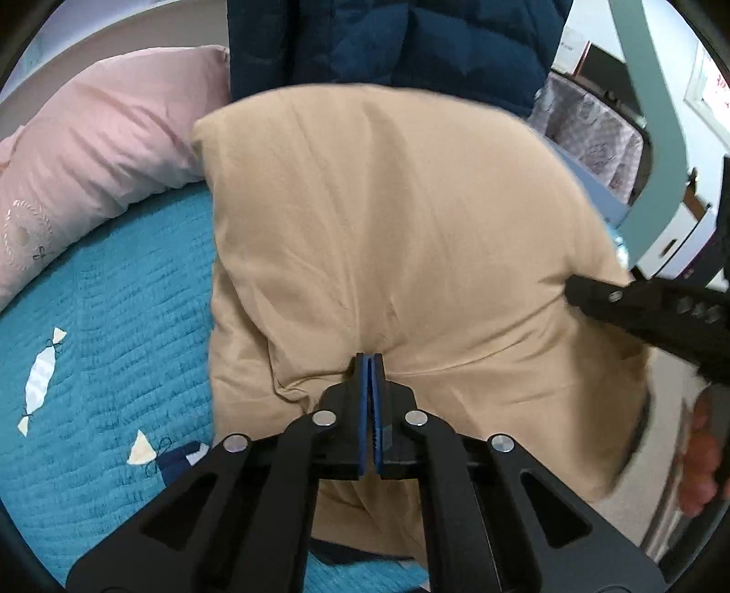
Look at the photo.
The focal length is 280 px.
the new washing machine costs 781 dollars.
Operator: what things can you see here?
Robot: there's a tan cloth item, a pink pillow, a teal quilted bedspread, a dark navy padded item, a black gripper and part of a hand.
Operator: How far is the point at [179, 285] from the point at [449, 327], in cm?
Robot: roughly 25.7cm
Operator: Taking depth into account, what's the distance between the tan cotton garment @ [388, 219] and the point at [421, 250], in cm?
Robot: My estimate is 1.9cm.
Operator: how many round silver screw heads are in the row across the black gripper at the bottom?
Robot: four screw heads
Operator: Tell me if the point at [179, 285] is farther away than the point at [424, 130]. (yes/no)
Robot: yes
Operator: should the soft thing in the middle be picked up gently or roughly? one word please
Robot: gently
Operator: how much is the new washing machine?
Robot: it costs 781 dollars.
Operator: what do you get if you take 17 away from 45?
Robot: you get 28
